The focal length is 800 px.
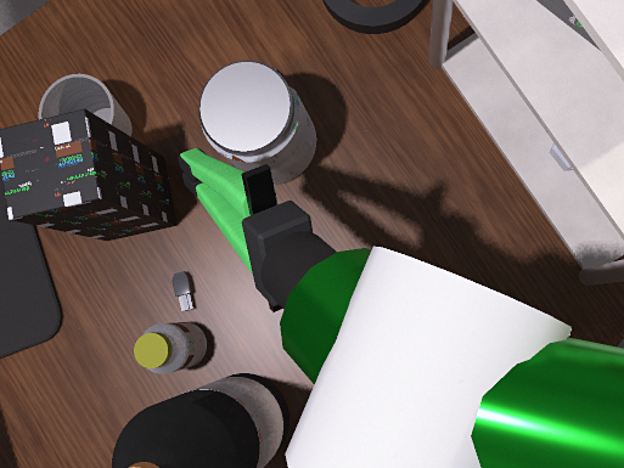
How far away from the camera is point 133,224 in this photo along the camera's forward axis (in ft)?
2.43

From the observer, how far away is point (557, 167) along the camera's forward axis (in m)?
0.75

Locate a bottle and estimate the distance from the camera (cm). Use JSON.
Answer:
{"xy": [198, 446], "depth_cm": 51.9}

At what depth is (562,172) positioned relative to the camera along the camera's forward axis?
0.75m

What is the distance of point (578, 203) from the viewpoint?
746 mm

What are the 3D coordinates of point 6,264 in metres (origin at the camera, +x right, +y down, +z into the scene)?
(-0.307, 0.031, 0.809)

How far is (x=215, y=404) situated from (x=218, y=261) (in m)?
0.24

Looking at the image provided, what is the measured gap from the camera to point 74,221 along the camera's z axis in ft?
2.20

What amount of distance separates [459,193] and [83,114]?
0.36m

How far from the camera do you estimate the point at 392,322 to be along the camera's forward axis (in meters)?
0.31

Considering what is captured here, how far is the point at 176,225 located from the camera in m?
0.80

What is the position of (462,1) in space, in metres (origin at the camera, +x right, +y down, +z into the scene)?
(0.112, -0.172, 0.593)

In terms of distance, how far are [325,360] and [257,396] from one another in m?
0.35

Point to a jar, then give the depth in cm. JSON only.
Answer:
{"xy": [257, 119], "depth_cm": 65.0}

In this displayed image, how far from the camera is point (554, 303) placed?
29.56 inches
